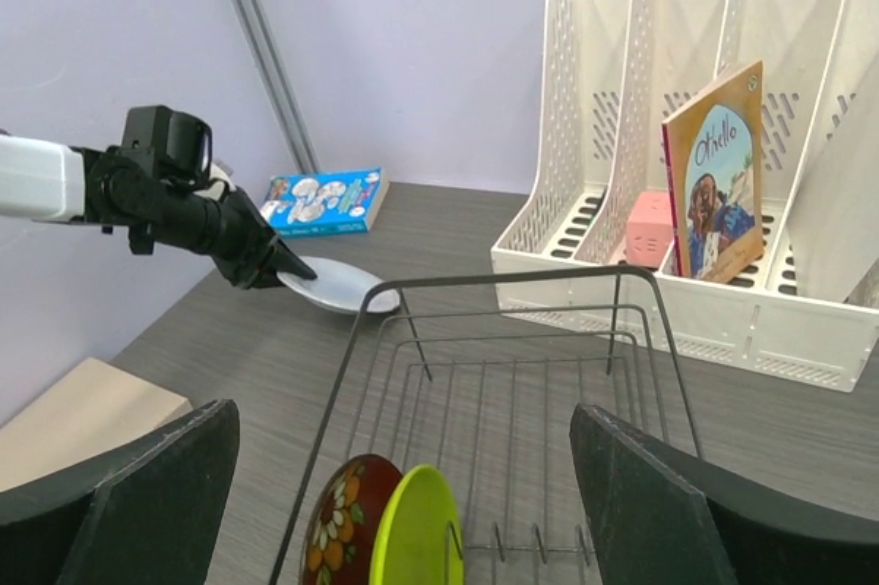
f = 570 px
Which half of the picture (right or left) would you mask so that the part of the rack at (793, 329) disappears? Right.
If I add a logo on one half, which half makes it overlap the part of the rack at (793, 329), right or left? Right.
